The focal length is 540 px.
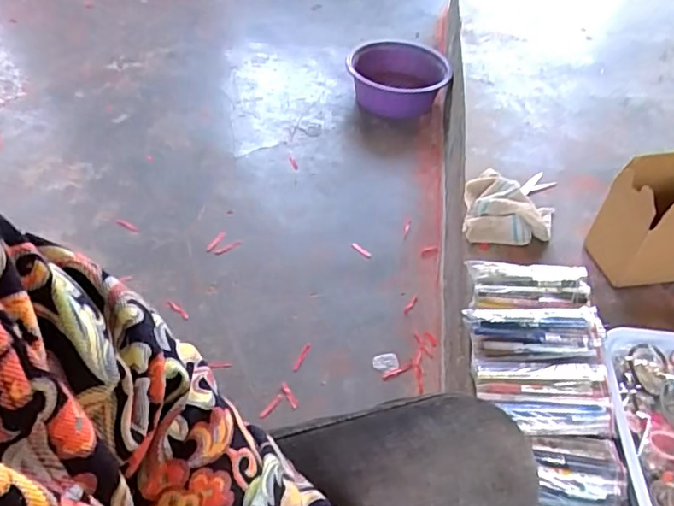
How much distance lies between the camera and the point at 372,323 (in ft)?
3.355

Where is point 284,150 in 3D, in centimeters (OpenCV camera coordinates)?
(-13.1, -25.9, 136.0)

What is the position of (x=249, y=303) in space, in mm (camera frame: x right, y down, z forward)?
(-168, 96, 1039)

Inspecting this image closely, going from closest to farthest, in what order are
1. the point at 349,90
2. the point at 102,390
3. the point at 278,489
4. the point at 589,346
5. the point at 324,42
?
the point at 102,390 < the point at 278,489 < the point at 589,346 < the point at 349,90 < the point at 324,42

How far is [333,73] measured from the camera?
1.576 m

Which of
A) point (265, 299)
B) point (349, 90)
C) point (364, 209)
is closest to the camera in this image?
point (265, 299)

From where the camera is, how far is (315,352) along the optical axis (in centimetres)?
97.1

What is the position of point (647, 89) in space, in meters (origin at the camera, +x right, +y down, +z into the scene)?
(0.772, -0.406, 1.342)

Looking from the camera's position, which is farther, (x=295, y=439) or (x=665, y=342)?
(x=665, y=342)

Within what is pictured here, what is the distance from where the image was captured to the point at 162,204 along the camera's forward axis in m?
1.227

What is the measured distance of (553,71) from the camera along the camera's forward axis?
1356mm

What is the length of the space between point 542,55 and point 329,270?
2.757ft

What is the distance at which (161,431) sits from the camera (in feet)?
0.955

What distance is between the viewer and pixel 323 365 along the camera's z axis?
3.141ft

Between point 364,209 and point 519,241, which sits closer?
point 519,241

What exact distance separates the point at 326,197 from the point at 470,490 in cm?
94.1

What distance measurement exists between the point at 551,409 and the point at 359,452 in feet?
1.109

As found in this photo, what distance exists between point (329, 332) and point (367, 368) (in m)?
0.101

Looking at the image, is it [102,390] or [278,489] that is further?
[278,489]

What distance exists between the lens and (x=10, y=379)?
17.8cm

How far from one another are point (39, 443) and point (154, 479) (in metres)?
0.112

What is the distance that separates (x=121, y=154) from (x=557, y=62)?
3.726 ft

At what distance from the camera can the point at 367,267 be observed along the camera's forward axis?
1.121m
